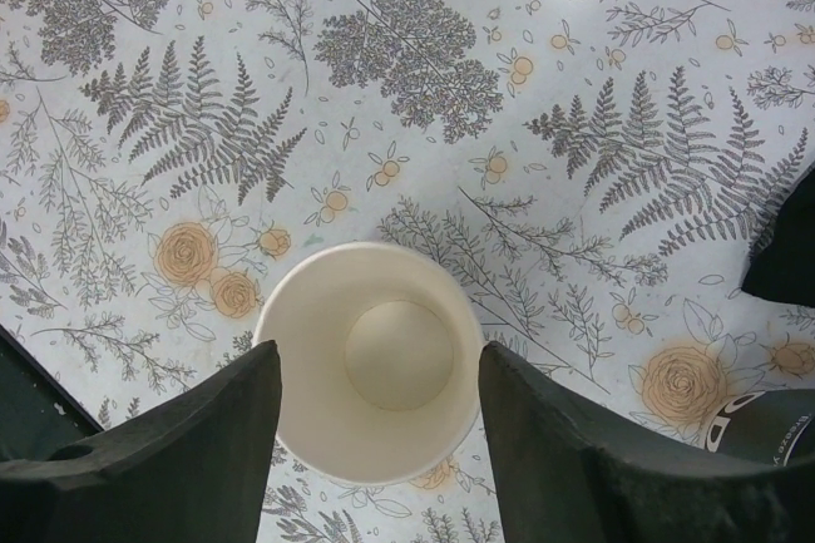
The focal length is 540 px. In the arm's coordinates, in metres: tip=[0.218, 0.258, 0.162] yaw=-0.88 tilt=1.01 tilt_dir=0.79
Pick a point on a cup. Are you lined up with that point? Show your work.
Cup: pixel (370, 324)
Where the gripper would land if lowered vertically: (415, 354)
Gap right in the picture ≈ -0.021 m
Gap up in the picture ≈ 0.014 m
Picture right, in the arm's axes = (cos(yaw), sin(yaw)) = (cos(-0.88), sin(-0.88)) = (0.637, -0.771)
Picture up, in the arm's axes = (-sin(yaw), cos(yaw)) = (0.771, 0.637)
Move = gap right * picture right + gap up * picture up = -0.021 * (0.637, -0.771) + 0.014 * (0.771, 0.637) = (-0.003, 0.025) m
Target = tip + move = (0.218, 0.258) + (-0.003, 0.025) = (0.215, 0.283) m
Distance to move = sqrt((-0.003)^2 + 0.025^2) = 0.025 m
Lined up (within 0.02 m)? 0.025 >= 0.02, so no
